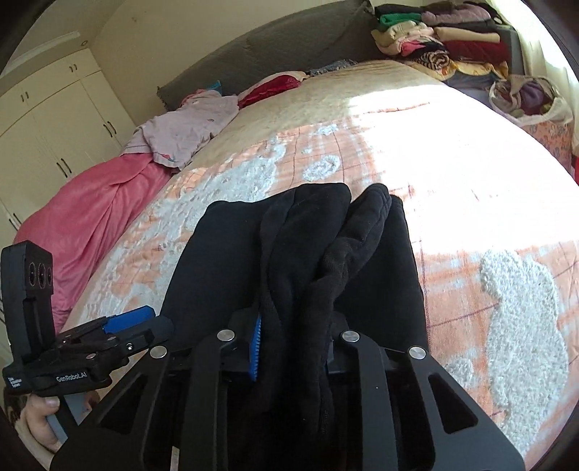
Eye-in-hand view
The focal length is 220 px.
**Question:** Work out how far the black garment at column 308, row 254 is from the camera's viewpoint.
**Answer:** 129 millimeters

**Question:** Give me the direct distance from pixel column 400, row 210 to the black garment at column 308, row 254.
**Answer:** 103 millimeters

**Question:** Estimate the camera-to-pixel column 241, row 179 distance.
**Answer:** 402 millimeters

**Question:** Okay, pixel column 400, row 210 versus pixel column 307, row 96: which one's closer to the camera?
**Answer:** Pixel column 400, row 210

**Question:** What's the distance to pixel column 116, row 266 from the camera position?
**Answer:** 426 millimeters

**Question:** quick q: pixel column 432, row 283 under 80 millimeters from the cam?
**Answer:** No

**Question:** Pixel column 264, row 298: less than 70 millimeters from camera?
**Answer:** No

